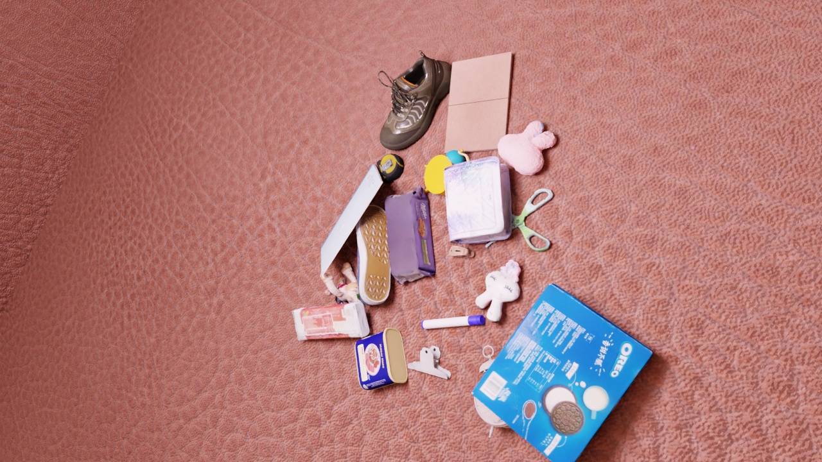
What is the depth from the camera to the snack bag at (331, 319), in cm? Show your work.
Opposite edges: (294, 326), (367, 319)
Physical span parallel to the image plane ~ 16.8 cm
Apparent span = sqrt((367 - 294)**2 + (326 - 319)**2) = 73 px
Focal length ~ 590 px
Depth = focal length * physical span / apparent span = 590 * 16.8 / 73 = 135.8 cm
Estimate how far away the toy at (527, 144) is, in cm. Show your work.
Opposite edges: (543, 123), (506, 163)
Physical span parallel to the image plane ~ 10.5 cm
Apparent span = sqrt((543 - 506)**2 + (163 - 123)**2) = 54 px
Depth = focal length * physical span / apparent span = 590 * 10.5 / 54 = 114.7 cm
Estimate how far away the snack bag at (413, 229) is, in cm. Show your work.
Opposite edges: (405, 193), (415, 281)
Physical span parallel to the image plane ~ 19.1 cm
Apparent span = sqrt((415 - 405)**2 + (281 - 193)**2) = 89 px
Depth = focal length * physical span / apparent span = 590 * 19.1 / 89 = 126.6 cm
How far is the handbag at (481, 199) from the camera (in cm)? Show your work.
Opposite edges: (477, 159), (477, 243)
Physical span parallel to the image plane ~ 16.6 cm
Apparent span = 243 - 159 = 84 px
Depth = focal length * physical span / apparent span = 590 * 16.6 / 84 = 116.6 cm
